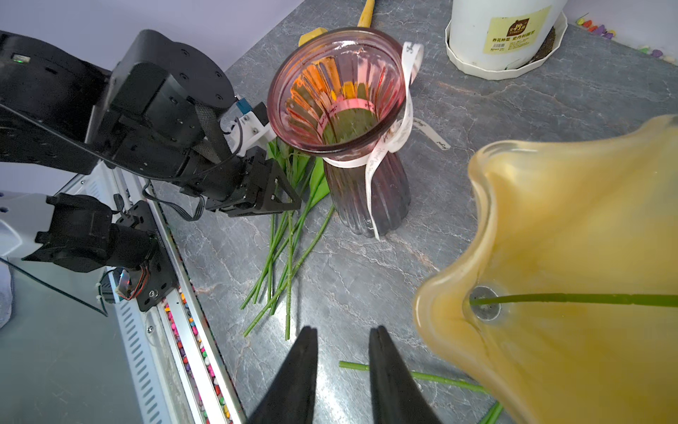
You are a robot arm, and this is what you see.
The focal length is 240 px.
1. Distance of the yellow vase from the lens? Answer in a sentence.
I'd say 12.0 cm.
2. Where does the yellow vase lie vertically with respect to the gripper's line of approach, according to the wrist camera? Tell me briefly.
3.4 cm up in the wrist view.
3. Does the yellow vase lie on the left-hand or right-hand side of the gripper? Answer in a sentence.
For the yellow vase, it's right.
